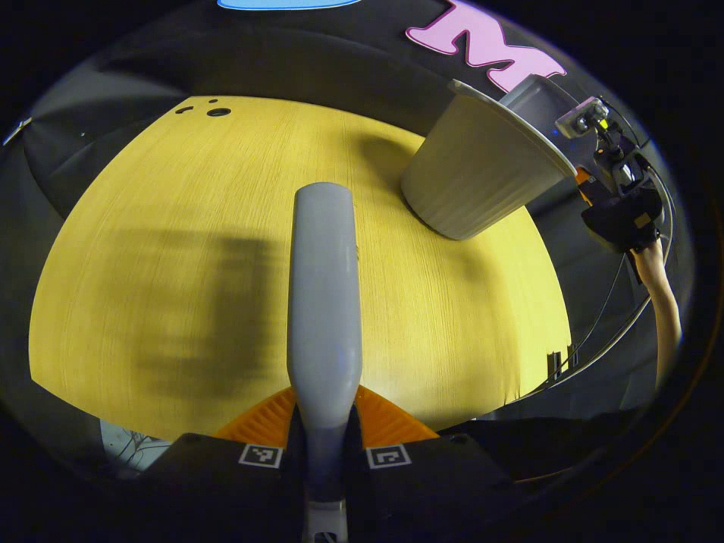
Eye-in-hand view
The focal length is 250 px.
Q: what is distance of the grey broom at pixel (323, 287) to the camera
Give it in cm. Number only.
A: 11
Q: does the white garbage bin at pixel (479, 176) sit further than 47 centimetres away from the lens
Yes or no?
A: No
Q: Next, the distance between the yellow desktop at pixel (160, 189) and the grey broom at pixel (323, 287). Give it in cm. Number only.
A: 30
